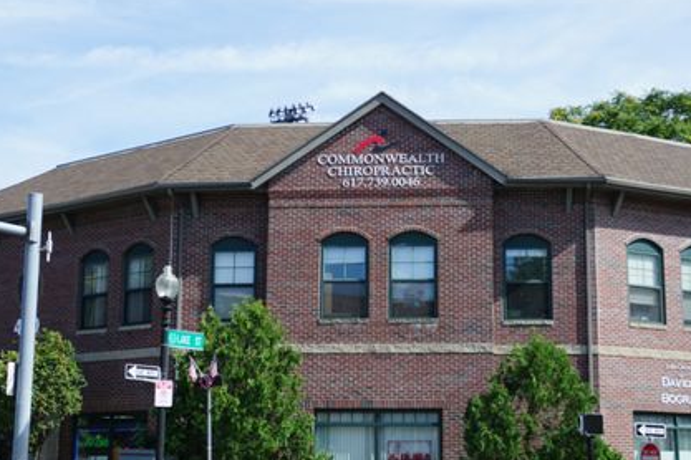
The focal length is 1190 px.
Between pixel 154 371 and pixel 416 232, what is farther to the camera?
pixel 416 232

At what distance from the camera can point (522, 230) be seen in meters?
26.7

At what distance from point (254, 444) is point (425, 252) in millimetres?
6114

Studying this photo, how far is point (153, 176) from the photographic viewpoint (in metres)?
29.2

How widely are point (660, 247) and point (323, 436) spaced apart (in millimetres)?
8918

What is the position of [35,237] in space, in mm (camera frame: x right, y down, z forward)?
(-5953, 142, 23114)

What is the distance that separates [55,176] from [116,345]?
8.27 m

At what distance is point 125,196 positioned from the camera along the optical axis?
28.5 meters

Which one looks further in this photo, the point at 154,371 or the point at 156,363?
the point at 156,363

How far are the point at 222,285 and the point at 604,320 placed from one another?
867cm

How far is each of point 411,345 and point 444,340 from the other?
2.43 ft

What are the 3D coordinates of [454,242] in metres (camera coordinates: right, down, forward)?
(2.44, 0.28, 26.59)

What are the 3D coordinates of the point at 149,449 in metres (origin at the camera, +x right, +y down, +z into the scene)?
(-4.21, 4.73, 25.92)

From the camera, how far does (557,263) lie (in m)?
26.6

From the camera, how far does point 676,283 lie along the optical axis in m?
27.7

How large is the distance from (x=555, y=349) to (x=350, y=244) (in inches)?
215

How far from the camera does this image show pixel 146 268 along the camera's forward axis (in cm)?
2859

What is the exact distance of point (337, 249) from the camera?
1065 inches

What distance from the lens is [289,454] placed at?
79.2 ft

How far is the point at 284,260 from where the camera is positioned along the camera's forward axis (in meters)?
27.0
